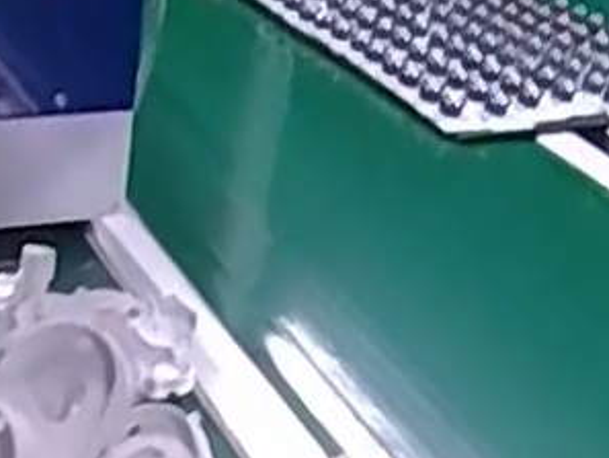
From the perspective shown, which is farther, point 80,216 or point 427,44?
point 427,44

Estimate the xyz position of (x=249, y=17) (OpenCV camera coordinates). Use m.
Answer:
(-0.056, -0.213, 1.314)

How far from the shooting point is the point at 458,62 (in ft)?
3.746

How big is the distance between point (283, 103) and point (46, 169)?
0.694 metres

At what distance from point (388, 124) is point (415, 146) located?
0.030m

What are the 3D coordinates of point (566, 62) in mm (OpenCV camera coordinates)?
(230, -146, 1176)

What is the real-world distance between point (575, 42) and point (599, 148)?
18.2cm

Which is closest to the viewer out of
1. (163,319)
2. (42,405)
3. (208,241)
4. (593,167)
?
(42,405)

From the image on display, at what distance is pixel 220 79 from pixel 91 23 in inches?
26.36

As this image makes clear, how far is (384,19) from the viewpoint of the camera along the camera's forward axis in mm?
1211

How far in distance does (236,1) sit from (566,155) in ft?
1.325

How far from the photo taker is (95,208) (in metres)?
0.796

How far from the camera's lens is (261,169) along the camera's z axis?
1.497m

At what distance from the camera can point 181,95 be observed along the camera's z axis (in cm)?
139.5

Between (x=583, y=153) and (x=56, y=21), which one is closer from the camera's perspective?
(x=56, y=21)

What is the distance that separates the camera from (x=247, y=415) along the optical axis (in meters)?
0.831

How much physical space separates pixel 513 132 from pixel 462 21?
19.2 centimetres

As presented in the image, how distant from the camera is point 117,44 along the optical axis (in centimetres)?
73.6

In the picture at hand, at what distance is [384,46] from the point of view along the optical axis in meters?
1.164

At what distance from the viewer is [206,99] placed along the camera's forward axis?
1411 mm

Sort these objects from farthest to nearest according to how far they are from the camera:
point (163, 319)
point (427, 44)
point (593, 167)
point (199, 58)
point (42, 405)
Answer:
1. point (199, 58)
2. point (427, 44)
3. point (593, 167)
4. point (163, 319)
5. point (42, 405)

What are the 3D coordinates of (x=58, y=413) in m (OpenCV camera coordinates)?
(-0.101, 0.076, 0.524)

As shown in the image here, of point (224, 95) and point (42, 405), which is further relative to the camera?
point (224, 95)
